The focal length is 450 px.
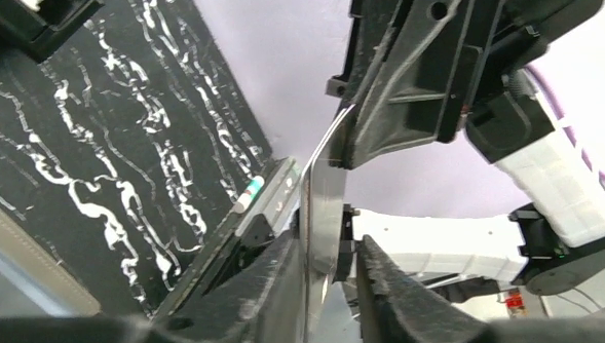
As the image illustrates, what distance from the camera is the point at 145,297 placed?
398 mm

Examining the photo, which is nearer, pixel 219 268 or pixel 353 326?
pixel 219 268

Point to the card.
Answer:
(323, 232)

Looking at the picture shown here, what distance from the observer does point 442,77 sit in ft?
0.717

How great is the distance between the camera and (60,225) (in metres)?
0.348

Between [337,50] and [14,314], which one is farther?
[337,50]

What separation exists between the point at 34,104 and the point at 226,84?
0.336 m

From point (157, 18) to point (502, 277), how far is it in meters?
0.517

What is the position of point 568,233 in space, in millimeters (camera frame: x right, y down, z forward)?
(275, 64, 436)

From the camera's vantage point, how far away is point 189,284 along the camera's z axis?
17.69 inches

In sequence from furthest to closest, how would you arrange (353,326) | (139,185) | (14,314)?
(353,326) → (139,185) → (14,314)

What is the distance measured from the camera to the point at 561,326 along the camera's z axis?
0.032 metres

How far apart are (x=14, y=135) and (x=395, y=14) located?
0.969 feet

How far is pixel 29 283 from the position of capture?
0.261 meters

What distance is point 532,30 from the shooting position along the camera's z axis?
0.283 m

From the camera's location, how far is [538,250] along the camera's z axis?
469 millimetres

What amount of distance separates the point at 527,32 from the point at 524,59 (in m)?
0.018

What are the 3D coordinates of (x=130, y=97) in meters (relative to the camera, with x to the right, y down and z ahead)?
(-0.176, -0.076, 0.474)
